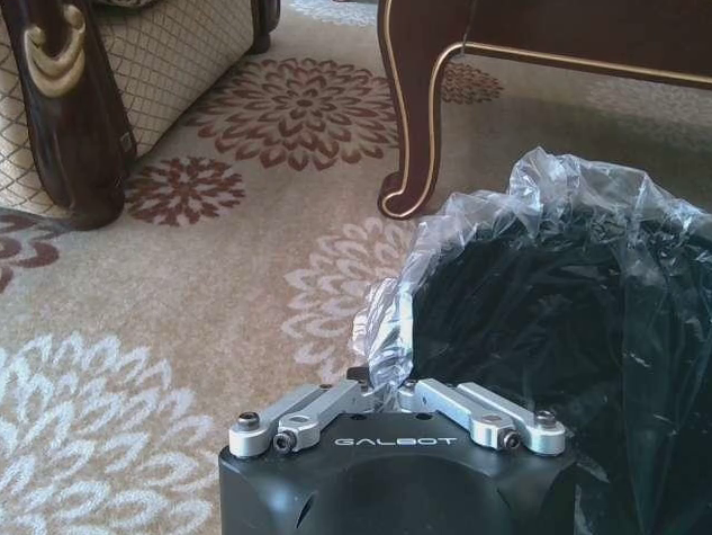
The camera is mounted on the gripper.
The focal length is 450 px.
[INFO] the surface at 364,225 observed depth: 79.9 cm
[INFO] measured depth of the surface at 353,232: 78.4 cm
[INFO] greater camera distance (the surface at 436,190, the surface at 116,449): The surface at 436,190
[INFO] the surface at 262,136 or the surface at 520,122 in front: The surface at 262,136
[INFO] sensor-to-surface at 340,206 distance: 83.3 cm
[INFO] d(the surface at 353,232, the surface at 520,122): 63.4 cm
